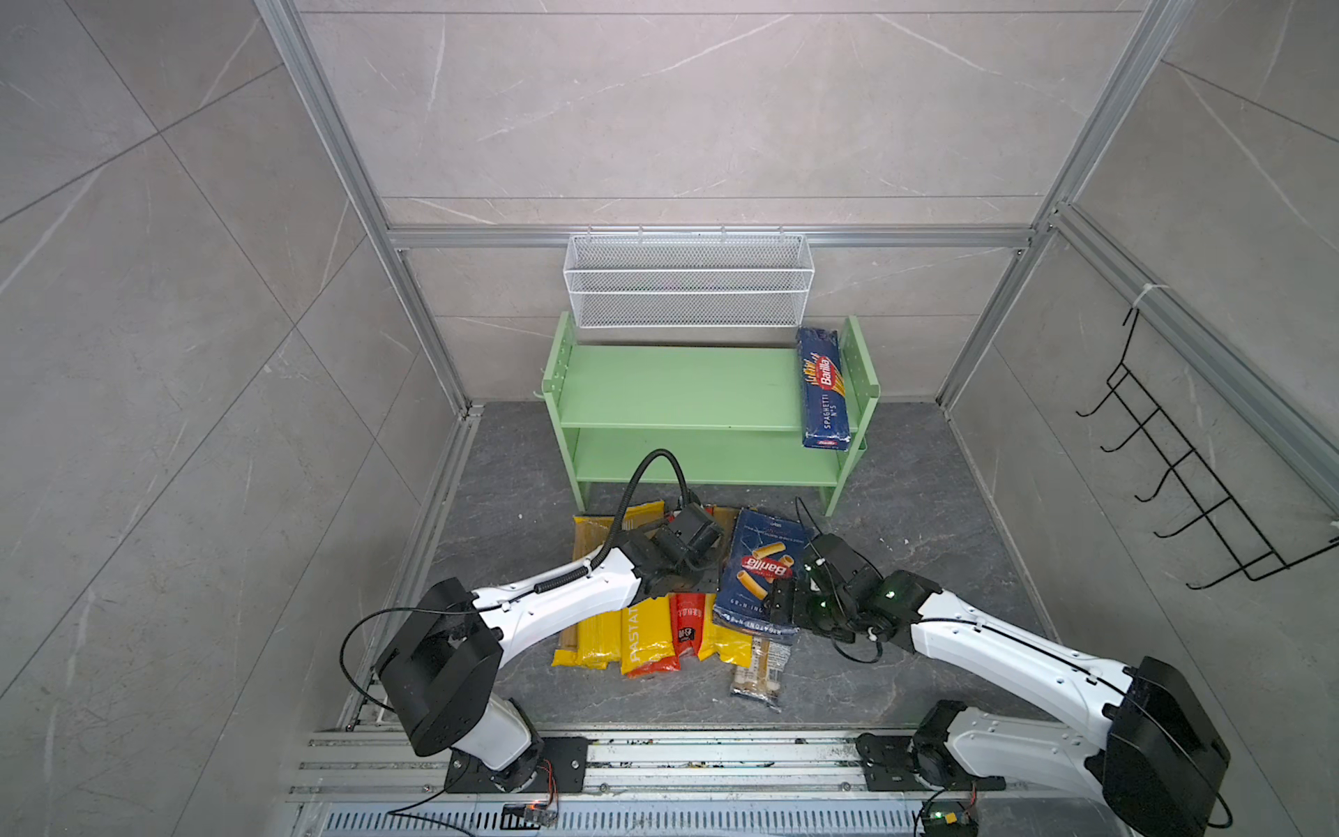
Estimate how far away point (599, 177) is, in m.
0.863
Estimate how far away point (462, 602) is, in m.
0.457
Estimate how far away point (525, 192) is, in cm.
88.9
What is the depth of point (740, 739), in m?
0.785
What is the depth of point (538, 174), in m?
0.861
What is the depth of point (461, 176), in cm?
86.8
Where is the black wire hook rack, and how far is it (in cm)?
(1190, 473), 68.6 cm
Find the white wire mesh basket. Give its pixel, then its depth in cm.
(604, 289), 95.2 cm
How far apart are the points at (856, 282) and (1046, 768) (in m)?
0.830
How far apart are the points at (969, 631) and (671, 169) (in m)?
0.799
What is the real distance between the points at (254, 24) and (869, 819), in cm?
135.7
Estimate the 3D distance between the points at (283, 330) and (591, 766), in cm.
77.9
